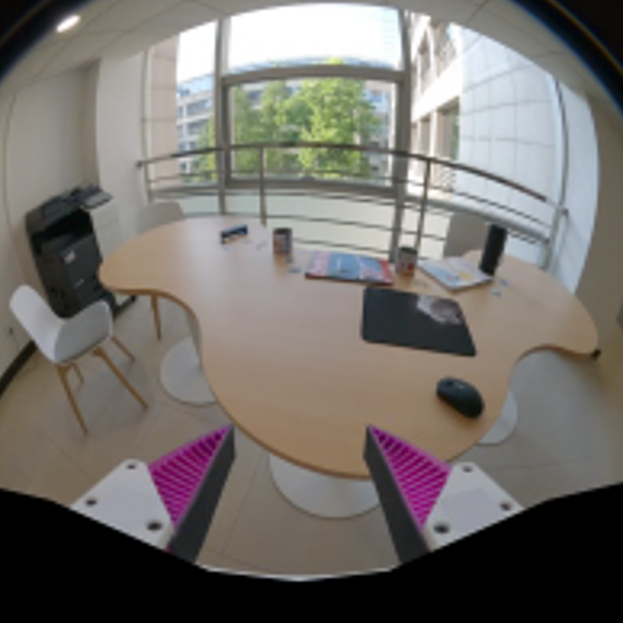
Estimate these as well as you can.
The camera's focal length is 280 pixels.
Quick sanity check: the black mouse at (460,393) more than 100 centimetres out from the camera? No.
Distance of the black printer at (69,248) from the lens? Approximately 129.0 centimetres.
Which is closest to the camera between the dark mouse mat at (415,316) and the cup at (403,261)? The dark mouse mat.
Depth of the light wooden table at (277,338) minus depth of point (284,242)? Approximately -35.0 centimetres.
